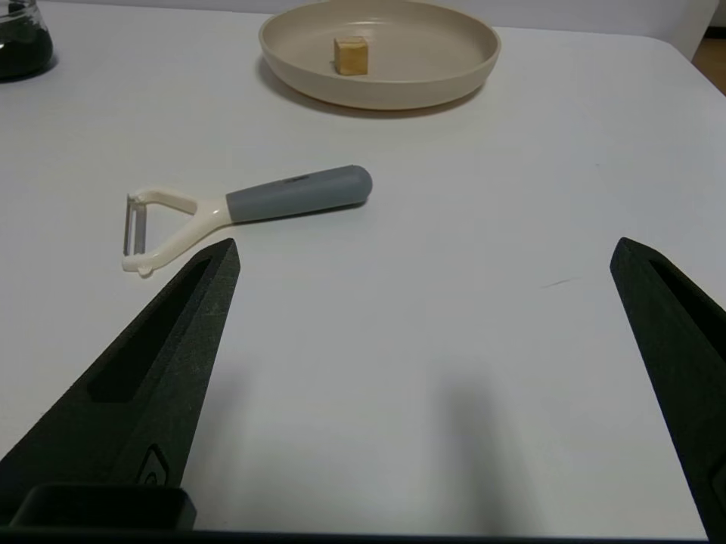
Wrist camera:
Input: Locate the cube and estimate the distance from the camera (inches).
Output: (x=351, y=55), 17.0 inches
Input: Guess how far the spot at pixel (x=573, y=159) is from the lens. Reply in plain English.
Output: Looks like 14.4 inches.
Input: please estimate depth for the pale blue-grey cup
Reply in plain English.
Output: I'd need a view that shows the pale blue-grey cup, and this one doesn't.
Input: Please compare the spot at pixel (x=209, y=316) and the spot at pixel (x=285, y=449) and say which is nearer to the camera. Reply in plain English.
Output: The spot at pixel (x=209, y=316), it seems.
